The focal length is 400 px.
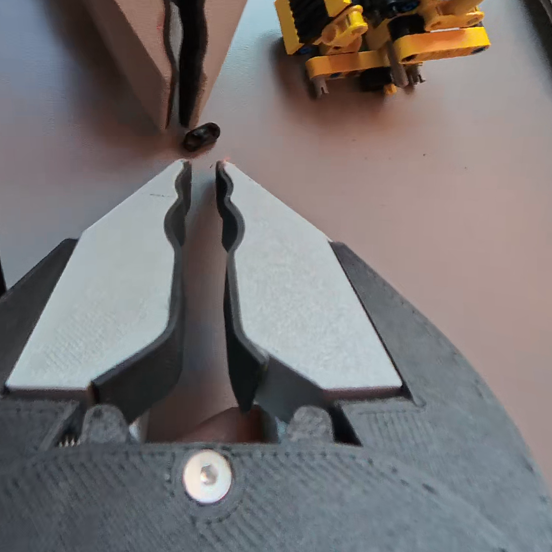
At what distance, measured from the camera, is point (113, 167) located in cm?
13.8

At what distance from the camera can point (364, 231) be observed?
6.81 inches

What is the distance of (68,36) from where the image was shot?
132 mm

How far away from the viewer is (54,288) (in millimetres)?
77

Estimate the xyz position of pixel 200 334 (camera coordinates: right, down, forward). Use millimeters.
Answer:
(-29, 20, 149)

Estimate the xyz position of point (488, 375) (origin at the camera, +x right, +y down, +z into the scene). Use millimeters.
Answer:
(82, 36, 189)

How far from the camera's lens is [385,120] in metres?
0.18

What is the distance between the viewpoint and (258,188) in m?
0.11

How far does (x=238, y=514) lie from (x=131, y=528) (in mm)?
12

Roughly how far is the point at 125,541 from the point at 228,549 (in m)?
0.01

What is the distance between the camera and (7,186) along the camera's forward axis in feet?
0.41

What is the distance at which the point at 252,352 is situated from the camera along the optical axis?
7.4cm

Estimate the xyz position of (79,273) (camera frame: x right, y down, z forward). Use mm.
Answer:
(-42, -1, 81)

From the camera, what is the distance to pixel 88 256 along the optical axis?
8.5 centimetres
